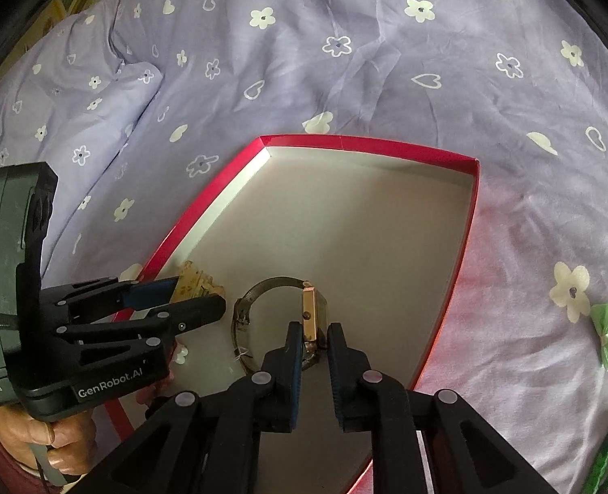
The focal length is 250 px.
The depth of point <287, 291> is 16 cm.
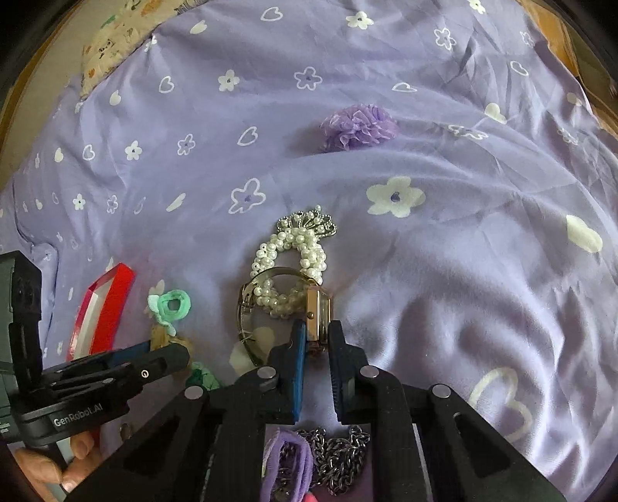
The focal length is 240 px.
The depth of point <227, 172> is 28 cm.
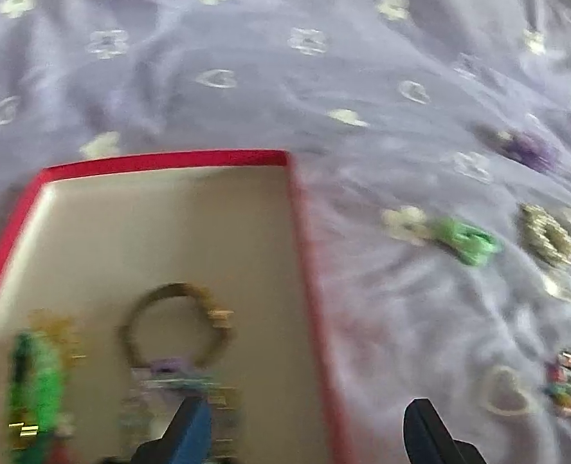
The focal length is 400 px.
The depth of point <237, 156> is 32 cm.
